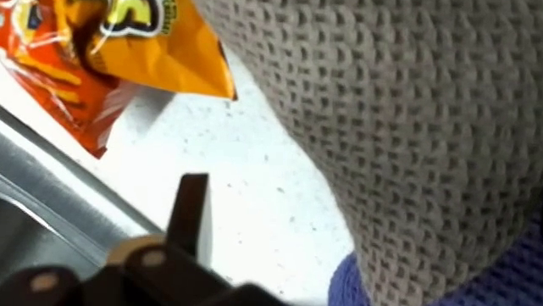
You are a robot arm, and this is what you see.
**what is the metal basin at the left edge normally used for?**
washing things

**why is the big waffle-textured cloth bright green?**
it isn't green, it's a greyish brown.

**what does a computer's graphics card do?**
it handles drawing the images and video that show up on the screen.

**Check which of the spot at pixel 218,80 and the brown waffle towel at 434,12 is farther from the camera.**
the spot at pixel 218,80

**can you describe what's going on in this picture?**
it's a close view of a pale speckled counter beside a metal sink edge, with shiny snack-style packets near the top left. a greyish-brown waffle-textured cloth fills much of the right side, with some bluish-purple fabric by it. dark gripper parts poke in at the bottom.

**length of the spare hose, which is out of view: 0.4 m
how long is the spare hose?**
the spare hose is 0.4 m long.

